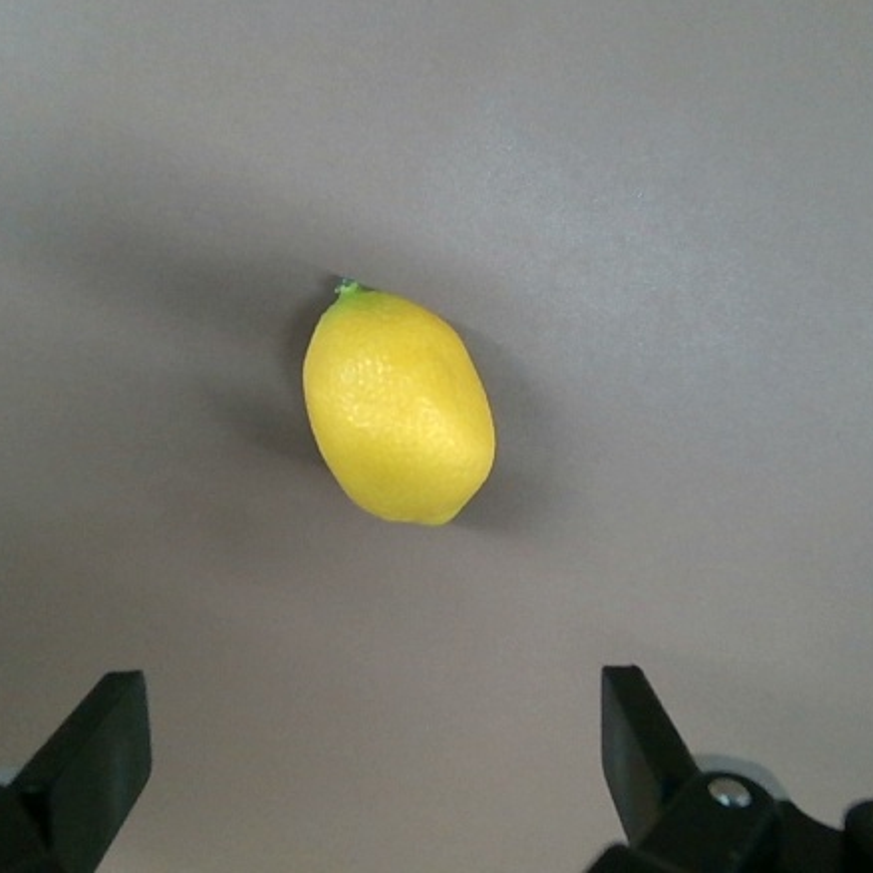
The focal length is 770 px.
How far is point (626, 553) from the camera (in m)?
0.317
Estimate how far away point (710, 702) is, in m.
0.326
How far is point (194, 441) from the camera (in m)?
0.314
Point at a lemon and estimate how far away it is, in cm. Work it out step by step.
Position in the image: (393, 393)
Opposite edges: (304, 364), (493, 458)
Span in the image = sqrt((493 - 304)**2 + (458 - 364)**2) = 211 px
True span ~ 7.4 cm
Distance from the camera = focal length * true span / span in the image = 770 * 7.4 / 211 = 27.0 cm
